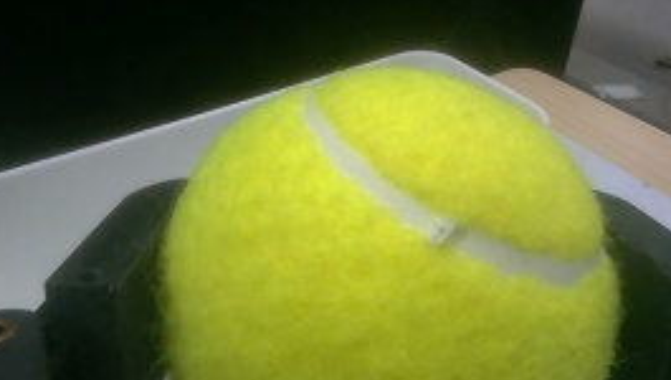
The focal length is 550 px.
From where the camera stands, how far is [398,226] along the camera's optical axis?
0.063 meters

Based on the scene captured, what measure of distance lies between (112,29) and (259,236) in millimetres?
967

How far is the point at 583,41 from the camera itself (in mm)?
2096

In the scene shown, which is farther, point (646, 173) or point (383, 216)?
point (646, 173)

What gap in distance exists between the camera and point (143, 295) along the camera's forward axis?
0.234 ft

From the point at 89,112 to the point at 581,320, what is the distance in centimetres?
104.6

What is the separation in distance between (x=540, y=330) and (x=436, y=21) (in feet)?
4.459

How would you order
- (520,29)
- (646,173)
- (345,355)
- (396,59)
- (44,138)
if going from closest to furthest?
1. (345,355)
2. (396,59)
3. (646,173)
4. (44,138)
5. (520,29)

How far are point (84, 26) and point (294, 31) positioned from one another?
414mm

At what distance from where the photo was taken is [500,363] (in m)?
0.063

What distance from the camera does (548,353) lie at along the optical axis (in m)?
0.066

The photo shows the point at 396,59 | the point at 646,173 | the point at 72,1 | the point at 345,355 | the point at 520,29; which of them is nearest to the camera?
the point at 345,355

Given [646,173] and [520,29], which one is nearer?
[646,173]

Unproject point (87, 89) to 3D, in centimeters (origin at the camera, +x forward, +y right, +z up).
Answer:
(95.5, -44.0, 17.7)

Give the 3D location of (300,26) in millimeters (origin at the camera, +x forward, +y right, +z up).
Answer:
(1129, -74, 338)

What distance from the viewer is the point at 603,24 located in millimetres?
2210

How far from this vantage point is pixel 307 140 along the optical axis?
69mm

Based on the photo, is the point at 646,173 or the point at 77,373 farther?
the point at 646,173

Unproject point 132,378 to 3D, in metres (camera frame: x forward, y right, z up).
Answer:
(0.069, -0.026, -0.024)

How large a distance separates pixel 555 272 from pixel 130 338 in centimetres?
5.3

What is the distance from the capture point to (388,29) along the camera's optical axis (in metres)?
1.268

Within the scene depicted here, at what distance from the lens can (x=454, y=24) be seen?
4.483 feet

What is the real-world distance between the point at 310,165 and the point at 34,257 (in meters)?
0.220
